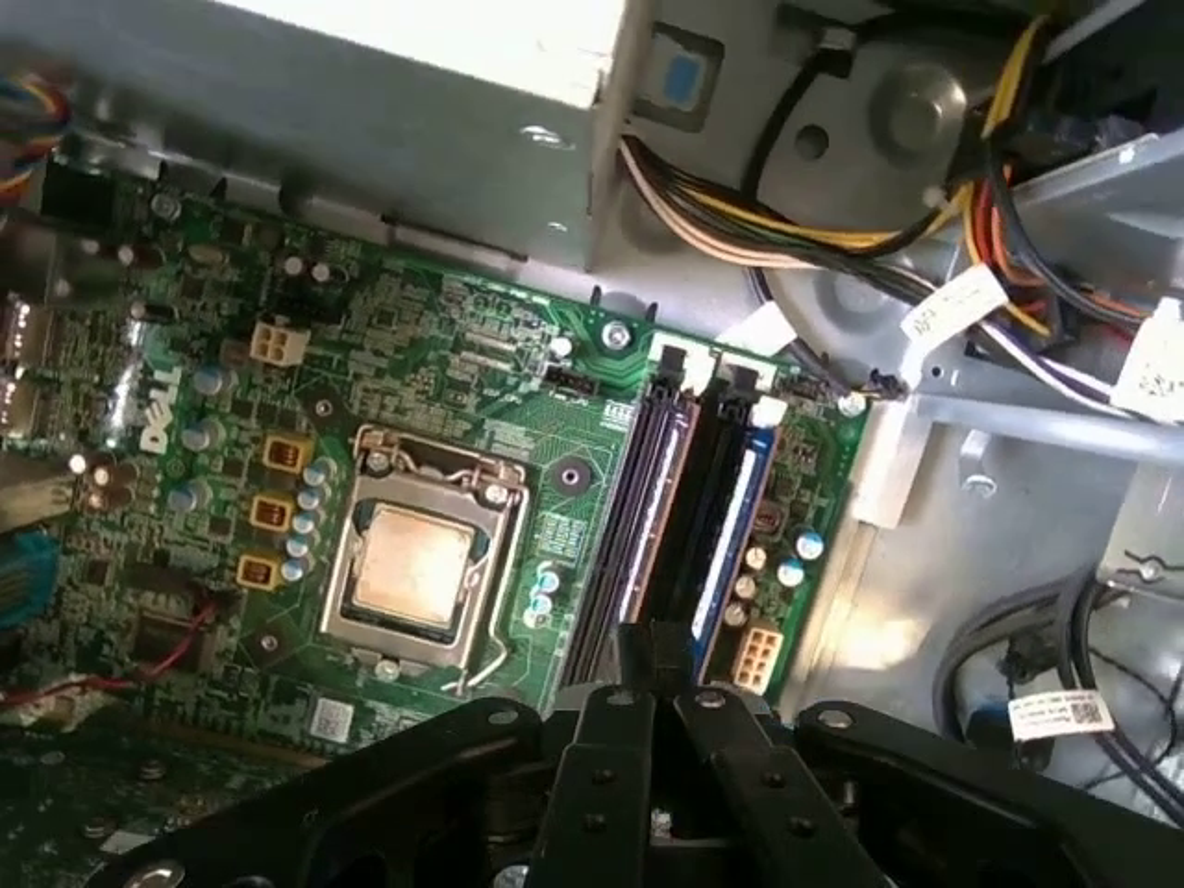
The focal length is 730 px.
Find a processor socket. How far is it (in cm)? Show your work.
Location: (437, 509)
Endpoints: (399, 657), (448, 444)
Apparent span = √((448 - 399)² + (657 - 444)²) = 219 px
Actual span ≈ 6.7 cm
Distance = focal length × actual span / apparent span = 730 × 6.7 / 219 = 22.3 cm
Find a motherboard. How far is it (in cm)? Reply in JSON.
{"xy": [376, 481], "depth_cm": 21.3}
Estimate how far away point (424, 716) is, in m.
0.228
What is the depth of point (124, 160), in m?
0.204
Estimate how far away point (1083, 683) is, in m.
0.209
